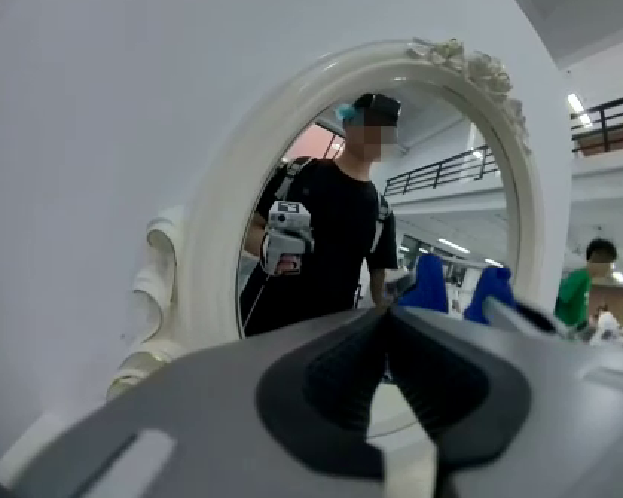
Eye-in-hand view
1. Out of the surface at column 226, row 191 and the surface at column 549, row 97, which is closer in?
the surface at column 226, row 191
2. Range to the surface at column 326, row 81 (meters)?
0.203 meters
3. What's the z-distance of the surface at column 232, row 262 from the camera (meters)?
0.233 meters
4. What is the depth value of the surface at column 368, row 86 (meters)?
0.226 meters
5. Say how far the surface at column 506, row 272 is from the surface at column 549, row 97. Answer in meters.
0.639 meters
